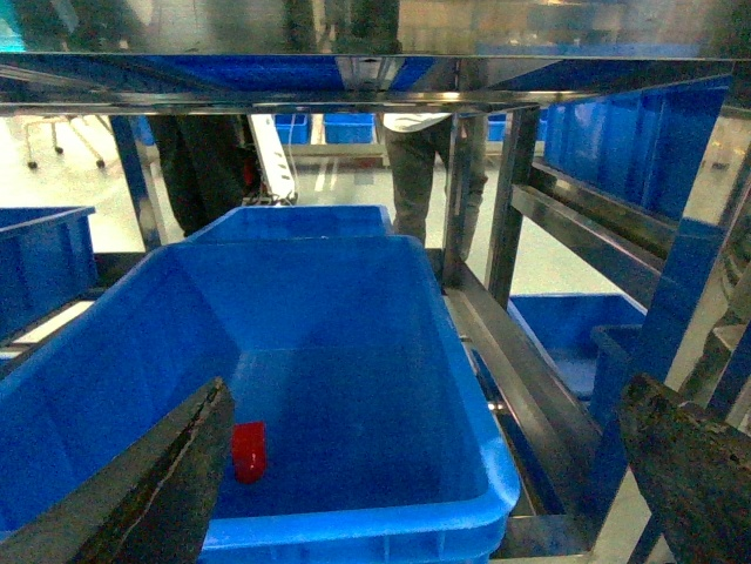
> How far to go forward till I'm level with the red block located at (248, 451)?
0.229 m.
> How far apart sideways are the gripper tips and the blue box located at (353, 535), and in what direction?
0.023 m left.
> Work out how far the blue box located at (353, 535) is from the camera's viewpoint.
0.216 m.
> Could you work out how far sideways the hand needs to shift to line up with the red block located at (248, 451)?
0.138 m left.
